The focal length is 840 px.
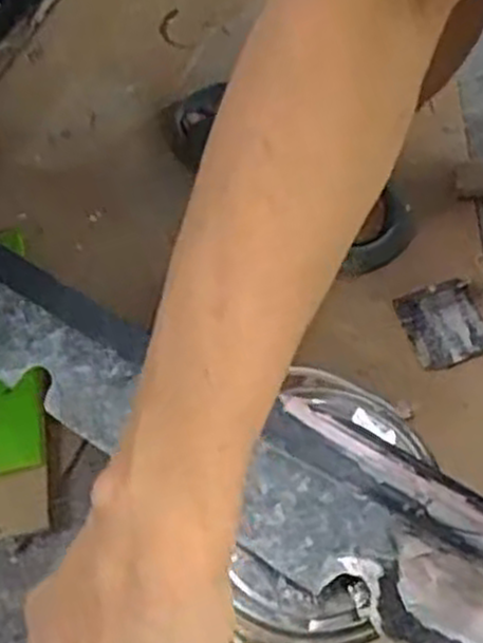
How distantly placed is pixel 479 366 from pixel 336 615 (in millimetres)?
340

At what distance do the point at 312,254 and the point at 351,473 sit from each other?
20.2 cm

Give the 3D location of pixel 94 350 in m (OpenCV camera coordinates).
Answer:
(-0.097, 0.019, 0.575)

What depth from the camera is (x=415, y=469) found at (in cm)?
45.9

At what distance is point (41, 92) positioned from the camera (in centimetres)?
94.3

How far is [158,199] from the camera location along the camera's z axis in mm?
873

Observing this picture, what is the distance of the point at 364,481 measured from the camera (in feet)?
1.537

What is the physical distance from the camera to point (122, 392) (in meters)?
0.562

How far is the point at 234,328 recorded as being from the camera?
29.7 centimetres

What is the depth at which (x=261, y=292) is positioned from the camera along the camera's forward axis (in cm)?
29.9

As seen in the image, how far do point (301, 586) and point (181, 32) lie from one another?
68.8 centimetres

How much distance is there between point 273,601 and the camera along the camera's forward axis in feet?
1.570

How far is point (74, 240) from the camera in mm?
852

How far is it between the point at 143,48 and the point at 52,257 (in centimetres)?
27.8

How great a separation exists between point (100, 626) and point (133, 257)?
0.557m

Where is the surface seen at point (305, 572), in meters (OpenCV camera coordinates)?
(0.037, 0.143, 0.474)

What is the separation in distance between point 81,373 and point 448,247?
15.42 inches

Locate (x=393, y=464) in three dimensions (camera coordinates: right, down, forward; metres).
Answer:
(0.086, 0.080, 0.464)
